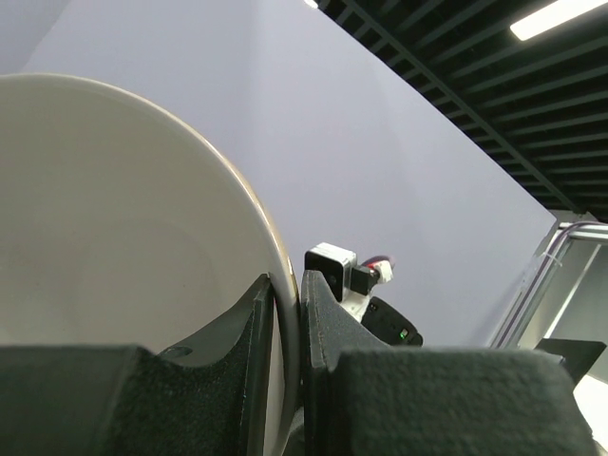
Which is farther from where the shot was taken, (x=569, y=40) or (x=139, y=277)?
(x=569, y=40)

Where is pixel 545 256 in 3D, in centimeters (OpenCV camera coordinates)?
(54.1, 5.2, 83.8)

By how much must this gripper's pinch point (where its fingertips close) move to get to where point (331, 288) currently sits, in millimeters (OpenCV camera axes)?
(28, 30, 175)

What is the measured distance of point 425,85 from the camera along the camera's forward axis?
8.940ft

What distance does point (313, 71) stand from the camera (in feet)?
2.17

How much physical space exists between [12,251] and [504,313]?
915 mm

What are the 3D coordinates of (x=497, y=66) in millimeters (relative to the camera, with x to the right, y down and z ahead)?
(1129, -993, 2193)

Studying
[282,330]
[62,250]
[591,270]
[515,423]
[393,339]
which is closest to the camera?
[515,423]

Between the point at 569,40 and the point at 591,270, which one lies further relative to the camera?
the point at 591,270

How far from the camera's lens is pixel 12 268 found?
17.4 cm

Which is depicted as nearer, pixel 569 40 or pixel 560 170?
pixel 569 40

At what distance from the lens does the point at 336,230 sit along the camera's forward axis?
71.1 centimetres

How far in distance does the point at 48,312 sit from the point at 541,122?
281.1 centimetres

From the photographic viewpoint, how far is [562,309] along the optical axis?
2.95 metres

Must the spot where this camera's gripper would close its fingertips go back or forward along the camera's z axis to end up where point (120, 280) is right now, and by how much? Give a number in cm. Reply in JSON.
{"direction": "forward", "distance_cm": 2.8}

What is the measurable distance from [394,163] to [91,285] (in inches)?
24.85

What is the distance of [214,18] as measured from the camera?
61.0 cm

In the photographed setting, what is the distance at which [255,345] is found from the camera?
8.6cm

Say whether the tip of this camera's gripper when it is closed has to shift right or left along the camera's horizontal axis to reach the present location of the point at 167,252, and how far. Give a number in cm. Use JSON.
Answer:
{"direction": "left", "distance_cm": 5.8}

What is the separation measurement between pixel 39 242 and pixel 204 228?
8.2 centimetres

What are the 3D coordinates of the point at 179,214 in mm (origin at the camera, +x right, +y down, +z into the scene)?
(-57, -8, 166)

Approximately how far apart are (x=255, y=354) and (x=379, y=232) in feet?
2.20

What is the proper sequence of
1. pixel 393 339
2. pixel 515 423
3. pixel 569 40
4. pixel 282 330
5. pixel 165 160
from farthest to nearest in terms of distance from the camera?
pixel 569 40 > pixel 393 339 > pixel 165 160 > pixel 282 330 > pixel 515 423

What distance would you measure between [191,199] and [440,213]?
690 mm

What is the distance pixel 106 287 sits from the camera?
179 mm

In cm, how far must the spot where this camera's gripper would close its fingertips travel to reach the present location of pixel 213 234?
4.1

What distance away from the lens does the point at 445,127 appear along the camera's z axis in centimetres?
74.4
